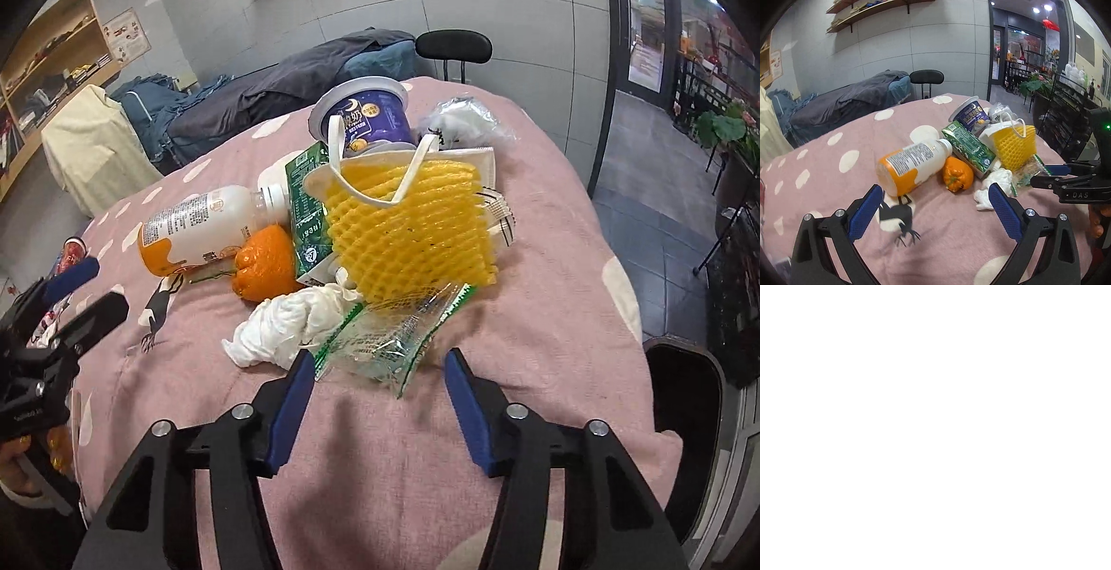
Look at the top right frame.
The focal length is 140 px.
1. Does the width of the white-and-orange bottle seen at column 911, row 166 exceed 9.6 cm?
No
